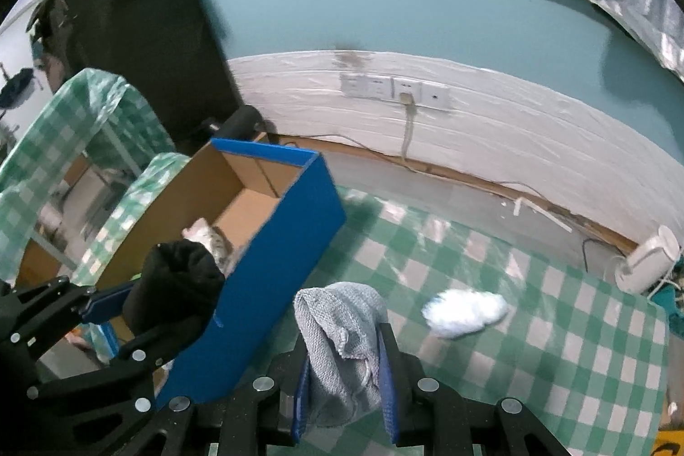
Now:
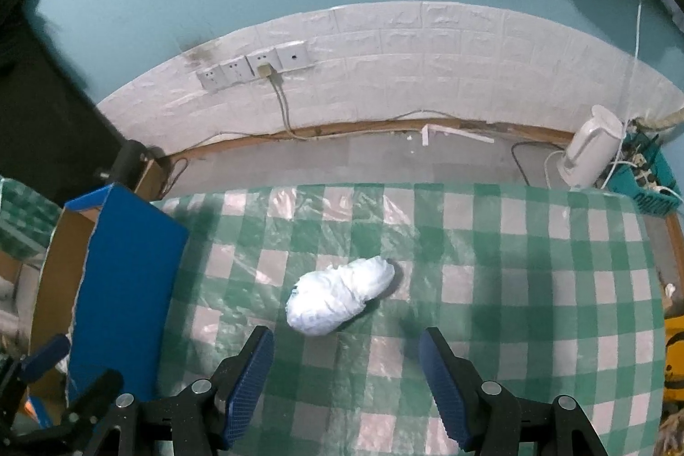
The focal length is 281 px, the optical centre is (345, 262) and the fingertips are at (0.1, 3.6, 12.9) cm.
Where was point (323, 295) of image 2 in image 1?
[464, 308]
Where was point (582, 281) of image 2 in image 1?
[615, 360]
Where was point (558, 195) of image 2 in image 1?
[617, 293]
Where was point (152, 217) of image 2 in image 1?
[331, 195]
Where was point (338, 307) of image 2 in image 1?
[470, 320]
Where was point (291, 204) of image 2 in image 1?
[441, 232]
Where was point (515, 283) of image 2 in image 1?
[573, 345]
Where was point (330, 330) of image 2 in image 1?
[453, 336]
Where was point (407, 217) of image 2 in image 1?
[521, 273]
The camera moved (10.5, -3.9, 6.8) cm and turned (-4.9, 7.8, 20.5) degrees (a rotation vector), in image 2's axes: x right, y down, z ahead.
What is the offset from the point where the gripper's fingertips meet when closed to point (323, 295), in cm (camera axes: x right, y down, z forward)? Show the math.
Same point in image 1: (464, 308)
Lens distortion: too large to triangulate
Depth by eye ~ 21.2 cm
Right of the camera = (x - centre x) * depth / focal length = (323 - 345) * 21.2 / 281 = -1.7 cm
Down from the camera = (y - centre y) * depth / focal length = (295 - 262) * 21.2 / 281 = 2.5 cm
Offset = (right, down, depth) - fingertips = (-1.7, 2.5, 21.2) - (0.1, 3.6, 12.9) = (-1.8, -1.1, 8.3) cm
Is that point where the fingertips would close? no
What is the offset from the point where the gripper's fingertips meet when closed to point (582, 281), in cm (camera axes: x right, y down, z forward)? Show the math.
Same point in image 1: (615, 360)
Lens distortion: too large to triangulate
Depth by eye ~ 21.1 cm
Right of the camera ~ 24.3 cm
Down from the camera ~ 2.1 cm
Offset = (right, down, depth) - fingertips = (24.3, 2.1, 21.1) - (0.1, 3.6, 12.9) = (24.2, -1.5, 8.2) cm
Is that point where the fingertips would close? no
